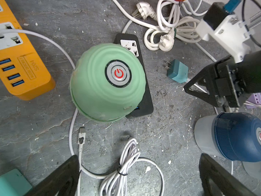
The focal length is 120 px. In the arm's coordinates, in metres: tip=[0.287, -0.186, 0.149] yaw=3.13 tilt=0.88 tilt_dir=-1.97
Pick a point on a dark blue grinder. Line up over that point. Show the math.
Dark blue grinder: pixel (239, 138)
Spot straight below the gripper: (107, 149)
Error right in the image ≈ 0.208 m
Error up in the image ≈ 0.015 m
Image right, in the arm's axes = (cos(yaw), sin(yaw)) = (cos(3.13), sin(3.13)) = (-1.000, 0.012)
Image up, in the arm's axes = (-sin(yaw), cos(yaw)) = (-0.012, -1.000)
Move = error right · image right + error up · image up = 0.208 · (-1.000, 0.012) + 0.015 · (-0.012, -1.000) = (-0.208, -0.013) m
Target = tip + move = (0.287, -0.186) + (-0.208, -0.013) = (0.079, -0.199) m
Length of the move = √((-0.208)² + (-0.013)²) = 0.208 m
Lined up to begin with (within 0.02 m)? 0.208 ≥ 0.02, so no
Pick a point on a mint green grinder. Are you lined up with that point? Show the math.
Mint green grinder: pixel (107, 88)
Spot straight below the gripper: (107, 149)
Error right in the image ≈ -0.027 m
Error up in the image ≈ 0.061 m
Image right, in the arm's axes = (cos(yaw), sin(yaw)) = (cos(3.13), sin(3.13)) = (-1.000, 0.012)
Image up, in the arm's axes = (-sin(yaw), cos(yaw)) = (-0.012, -1.000)
Move = error right · image right + error up · image up = -0.027 · (-1.000, 0.012) + 0.061 · (-0.012, -1.000) = (0.026, -0.061) m
Target = tip + move = (0.287, -0.186) + (0.026, -0.061) = (0.313, -0.247) m
Length of the move = √(0.026² + (-0.061)²) = 0.066 m
Lined up (within 0.02 m)? 0.066 ≥ 0.02, so no
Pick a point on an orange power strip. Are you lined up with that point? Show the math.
Orange power strip: pixel (28, 73)
Spot straight below the gripper: (107, 149)
Error right in the image ≈ -0.120 m
Error up in the image ≈ 0.096 m
Image right, in the arm's axes = (cos(yaw), sin(yaw)) = (cos(3.13), sin(3.13)) = (-1.000, 0.012)
Image up, in the arm's axes = (-sin(yaw), cos(yaw)) = (-0.012, -1.000)
Move = error right · image right + error up · image up = -0.120 · (-1.000, 0.012) + 0.096 · (-0.012, -1.000) = (0.119, -0.097) m
Target = tip + move = (0.287, -0.186) + (0.119, -0.097) = (0.406, -0.283) m
Length of the move = √(0.119² + (-0.097)²) = 0.154 m
Lined up (within 0.02 m)? 0.154 ≥ 0.02, so no
